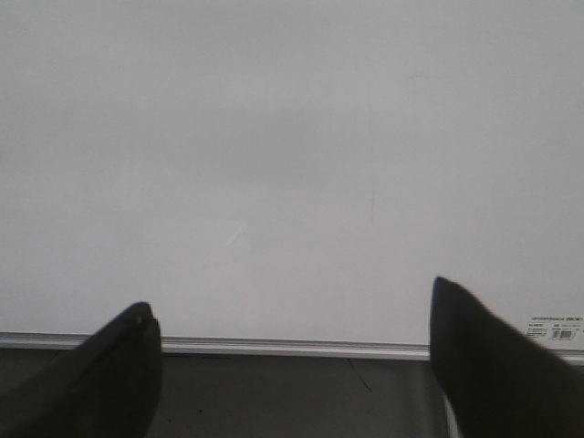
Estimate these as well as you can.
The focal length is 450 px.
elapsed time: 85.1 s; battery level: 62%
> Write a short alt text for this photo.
A blank, pale panel with a metallic strip along its lower edge, seen between two dark, blurry gripper fingers.
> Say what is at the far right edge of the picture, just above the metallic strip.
It is a small white label with dark printing on it.
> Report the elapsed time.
85.1 s
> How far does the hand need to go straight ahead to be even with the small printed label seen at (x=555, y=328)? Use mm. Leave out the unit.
259
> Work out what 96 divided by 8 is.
12
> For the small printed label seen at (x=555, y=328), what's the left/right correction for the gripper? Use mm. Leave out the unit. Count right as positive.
241
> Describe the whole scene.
A large, smooth, pale grey-white panel fills most of the view, with a shiny metallic strip along its bottom edge and a darker area below. Two dark, out-of-focus gripper fingers reach in from the lower left and lower right. A small printed label sits near the right edge.
